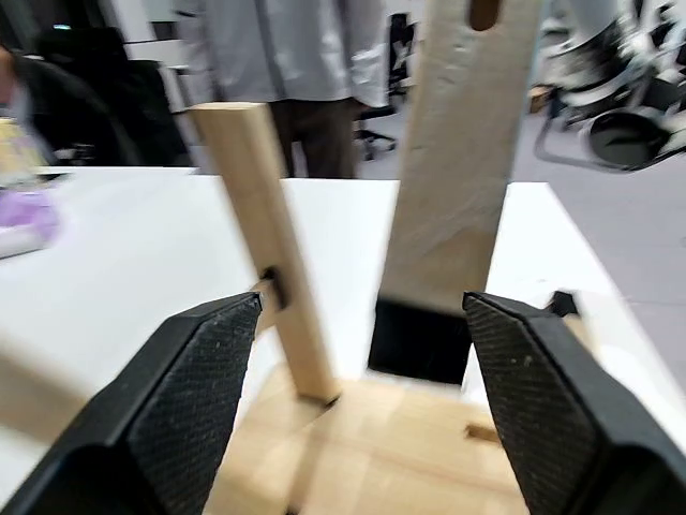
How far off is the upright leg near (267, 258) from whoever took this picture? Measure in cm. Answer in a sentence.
The upright leg near (267, 258) is at a depth of 19 centimetres.
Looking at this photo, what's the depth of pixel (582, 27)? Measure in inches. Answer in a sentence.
Pixel (582, 27) appears at a camera distance of 10 inches.
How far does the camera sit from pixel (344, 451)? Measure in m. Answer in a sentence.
Looking through the camera, pixel (344, 451) is about 0.24 metres away.
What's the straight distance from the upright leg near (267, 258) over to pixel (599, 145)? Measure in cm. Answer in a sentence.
distance from the upright leg near (267, 258) to pixel (599, 145) is roughly 33 centimetres
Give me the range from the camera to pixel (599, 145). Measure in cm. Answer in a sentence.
The distance between the lens and pixel (599, 145) is 31 centimetres.
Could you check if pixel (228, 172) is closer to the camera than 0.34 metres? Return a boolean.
true
